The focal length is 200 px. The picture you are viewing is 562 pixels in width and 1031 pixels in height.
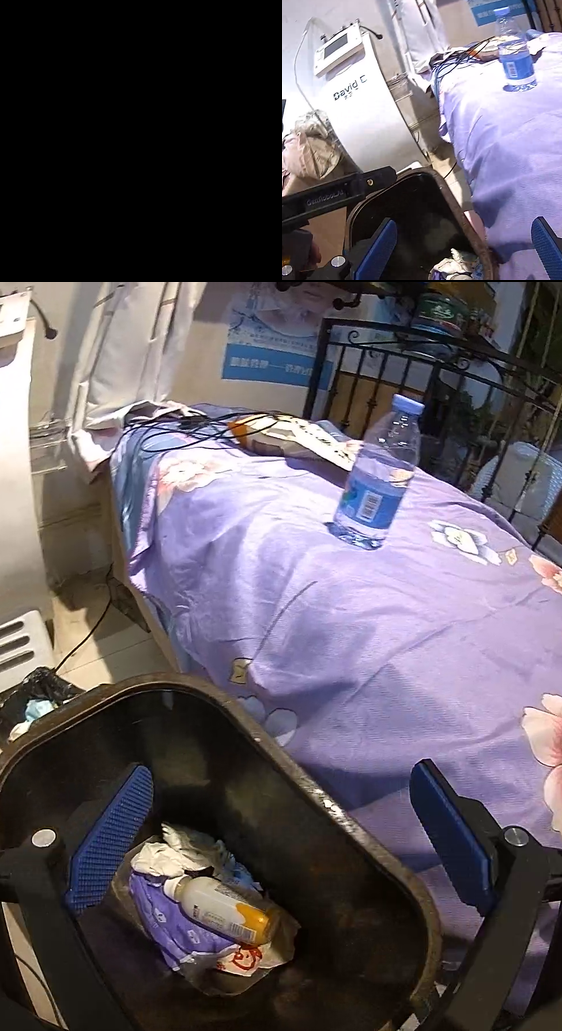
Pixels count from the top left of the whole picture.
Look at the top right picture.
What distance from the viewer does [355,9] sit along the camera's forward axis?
1.140m

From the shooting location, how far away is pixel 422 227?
1.448 feet

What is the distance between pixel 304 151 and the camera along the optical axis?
98.3cm

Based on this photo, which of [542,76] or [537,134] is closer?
[537,134]

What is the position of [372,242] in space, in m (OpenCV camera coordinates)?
(-0.026, 0.048, 0.088)

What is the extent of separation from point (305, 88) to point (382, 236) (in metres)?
1.542

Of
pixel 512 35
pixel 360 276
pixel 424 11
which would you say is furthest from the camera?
pixel 424 11

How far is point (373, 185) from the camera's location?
16.1 cm

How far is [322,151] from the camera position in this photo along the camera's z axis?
3.741 ft

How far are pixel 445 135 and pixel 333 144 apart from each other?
861 mm

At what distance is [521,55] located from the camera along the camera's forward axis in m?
0.350

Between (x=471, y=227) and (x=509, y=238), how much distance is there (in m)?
0.058

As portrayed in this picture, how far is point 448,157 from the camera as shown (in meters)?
1.474

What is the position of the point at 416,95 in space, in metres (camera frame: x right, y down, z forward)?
(-0.049, -0.323, 1.456)

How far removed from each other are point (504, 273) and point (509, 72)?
1.231ft

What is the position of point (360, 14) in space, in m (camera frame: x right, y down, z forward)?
(-0.463, -0.866, 1.161)

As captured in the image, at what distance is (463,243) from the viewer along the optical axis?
46.7 cm

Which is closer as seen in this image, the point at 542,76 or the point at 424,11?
the point at 542,76

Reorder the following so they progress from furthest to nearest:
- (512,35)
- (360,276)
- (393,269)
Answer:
(393,269), (512,35), (360,276)

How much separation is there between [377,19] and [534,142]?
4.475ft

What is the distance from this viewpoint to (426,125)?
62.06 inches

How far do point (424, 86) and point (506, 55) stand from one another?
0.737 metres

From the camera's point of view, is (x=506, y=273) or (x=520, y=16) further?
(x=520, y=16)
